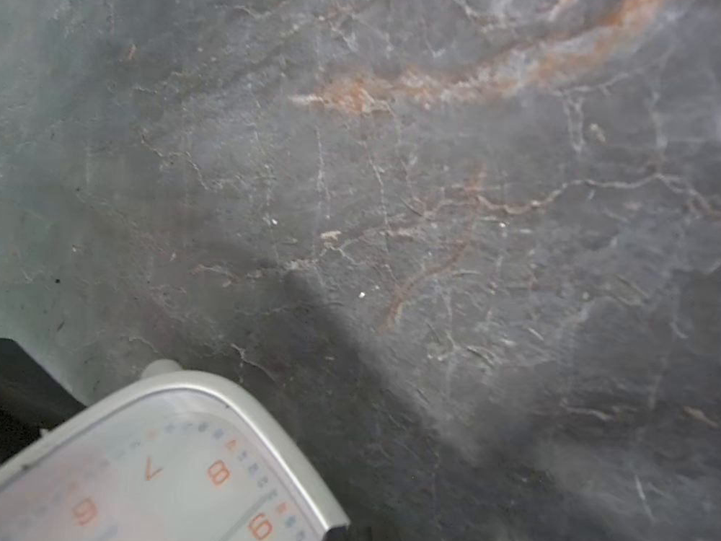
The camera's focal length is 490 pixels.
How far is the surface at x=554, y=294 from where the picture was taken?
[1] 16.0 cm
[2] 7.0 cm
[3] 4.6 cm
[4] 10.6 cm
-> 4
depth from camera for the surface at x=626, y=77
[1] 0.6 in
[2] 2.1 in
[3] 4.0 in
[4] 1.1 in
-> 3
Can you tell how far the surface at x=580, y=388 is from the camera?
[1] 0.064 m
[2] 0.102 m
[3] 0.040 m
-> 2
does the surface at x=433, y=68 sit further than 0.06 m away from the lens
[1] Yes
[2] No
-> 1
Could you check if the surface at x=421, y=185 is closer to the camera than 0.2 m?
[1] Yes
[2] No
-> 1
